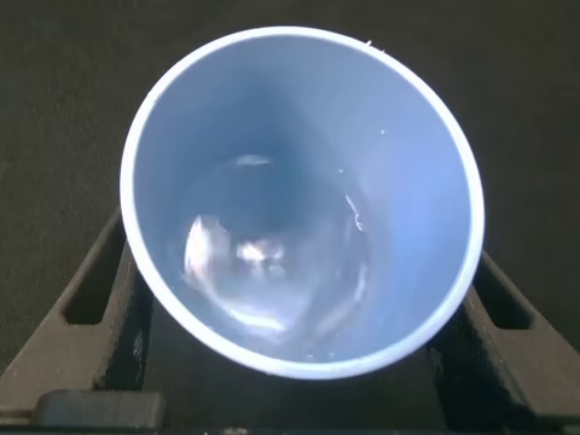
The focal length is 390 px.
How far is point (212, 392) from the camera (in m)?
0.15
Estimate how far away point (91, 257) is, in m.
0.09
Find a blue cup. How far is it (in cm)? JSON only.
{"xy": [300, 186], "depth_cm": 13.3}
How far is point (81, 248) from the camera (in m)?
0.17
